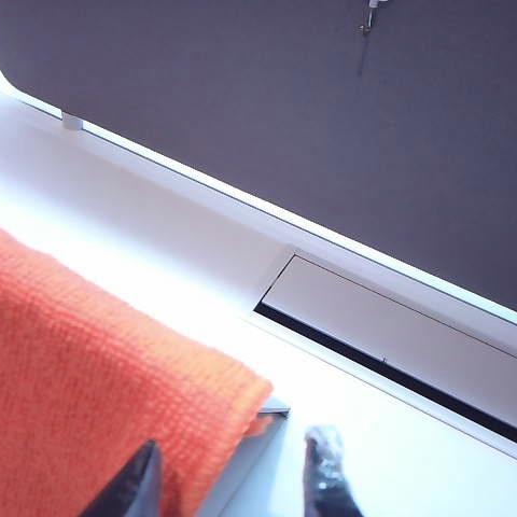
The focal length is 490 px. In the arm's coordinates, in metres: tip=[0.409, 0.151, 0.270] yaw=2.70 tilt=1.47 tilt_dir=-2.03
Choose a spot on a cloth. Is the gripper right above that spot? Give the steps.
Cloth: at (99, 372)
Spot straight below the gripper: (225, 485)
Error right in the picture ≈ -0.032 m
Error up in the picture ≈ 0.021 m
Picture right, in the arm's axes = (cos(yaw), sin(yaw)) = (cos(2.70), sin(2.70)) = (-0.904, 0.427)
Picture up, in the arm's axes = (-sin(yaw), cos(yaw)) = (-0.427, -0.904)
Move = error right × picture right + error up × picture up = -0.032 × (-0.904, 0.427) + 0.021 × (-0.427, -0.904) = (0.020, -0.033) m
Goal = tip + move = (0.409, 0.151) + (0.020, -0.033) = (0.429, 0.118) m
Distance to move = √(0.020² + (-0.033)²) = 0.039 m
Lined up (within 0.02 m)? 0.039 ≥ 0.02, so no
